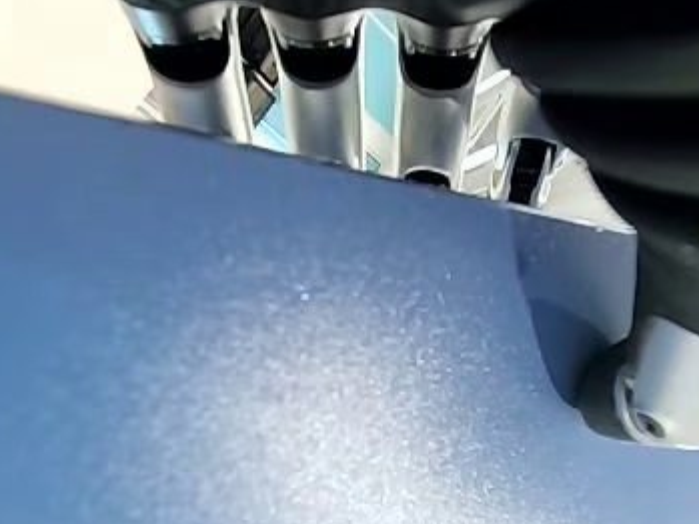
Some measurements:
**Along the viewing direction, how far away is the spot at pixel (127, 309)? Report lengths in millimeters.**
69

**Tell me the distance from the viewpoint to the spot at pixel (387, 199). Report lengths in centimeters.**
8.3

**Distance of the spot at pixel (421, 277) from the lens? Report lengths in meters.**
0.086

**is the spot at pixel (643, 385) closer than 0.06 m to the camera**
Nope

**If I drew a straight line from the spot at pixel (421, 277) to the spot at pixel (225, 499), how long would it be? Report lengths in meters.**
0.039

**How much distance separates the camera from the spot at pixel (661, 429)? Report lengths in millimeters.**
87

